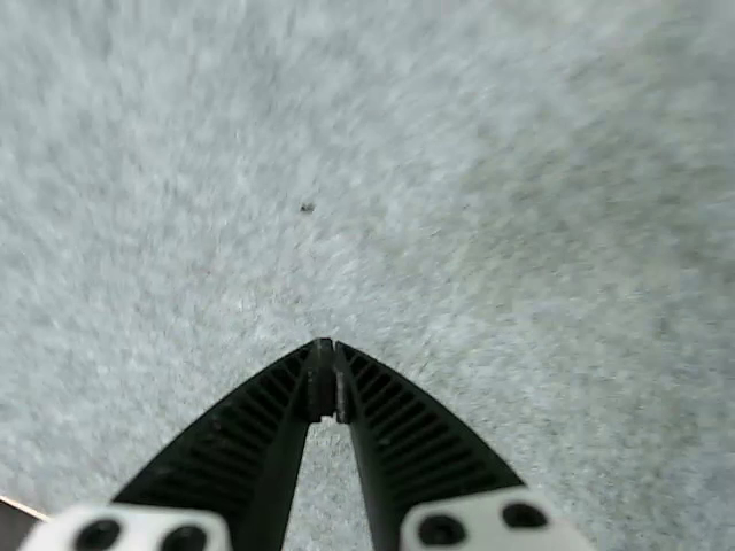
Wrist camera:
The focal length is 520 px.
**Question:** Of the spot at pixel (577, 48) and the spot at pixel (162, 439), is the latter farther from the camera? True or false?
**Answer:** True

**Question:** Of the spot at pixel (59, 441) and the spot at pixel (41, 47), is the latter farther from the camera? True or false?
**Answer:** False

**Question:** Of the spot at pixel (307, 451) and the spot at pixel (657, 179), is the latter farther from the camera? True or false?
**Answer:** False

**Question:** Quick one: depth of the spot at pixel (334, 235)? Measure in cm. Round it. Just the number.
**Answer:** 23

**Question:** How far apart, point to point, are the spot at pixel (657, 179) and the spot at pixel (307, 451)? Measure in cm. Round it. Just the number.
**Answer:** 21

**Question:** Roughly how far is the spot at pixel (334, 235) from the spot at pixel (59, 441) in the actual scene? Measure in cm. Round it. Just the number.
**Answer:** 18

